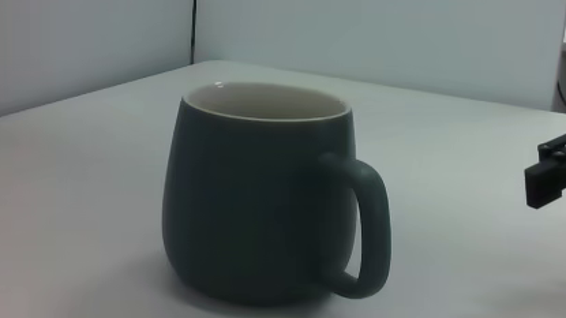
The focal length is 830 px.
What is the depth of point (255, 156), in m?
0.323
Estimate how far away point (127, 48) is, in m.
0.770
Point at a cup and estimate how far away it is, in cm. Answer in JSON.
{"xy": [266, 182], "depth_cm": 32.4}
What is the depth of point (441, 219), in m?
0.457
